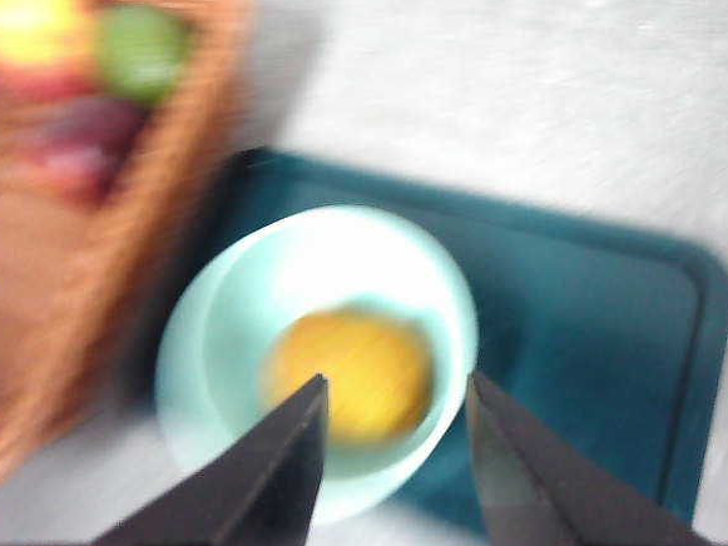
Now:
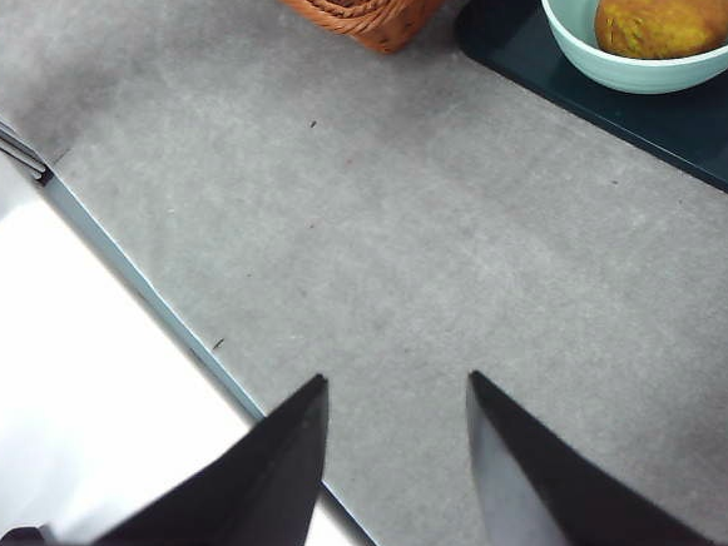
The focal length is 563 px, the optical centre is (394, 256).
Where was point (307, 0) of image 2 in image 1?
out of view
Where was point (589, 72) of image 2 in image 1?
hidden
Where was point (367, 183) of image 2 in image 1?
out of view
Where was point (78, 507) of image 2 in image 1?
out of view
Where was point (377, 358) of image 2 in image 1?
out of view
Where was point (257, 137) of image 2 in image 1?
out of view
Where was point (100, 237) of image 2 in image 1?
out of view
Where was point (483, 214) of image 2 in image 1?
out of view
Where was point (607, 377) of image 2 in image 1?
out of view
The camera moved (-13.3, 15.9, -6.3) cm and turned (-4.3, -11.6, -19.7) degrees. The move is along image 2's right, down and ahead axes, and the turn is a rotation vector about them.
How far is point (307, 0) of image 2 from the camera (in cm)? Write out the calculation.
Match in image 1: out of view, so can't triangulate
Depth ≈ 34.2 cm
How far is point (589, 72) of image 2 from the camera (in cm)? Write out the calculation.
Match in image 1: hidden, so can't triangulate
Depth ≈ 30.5 cm
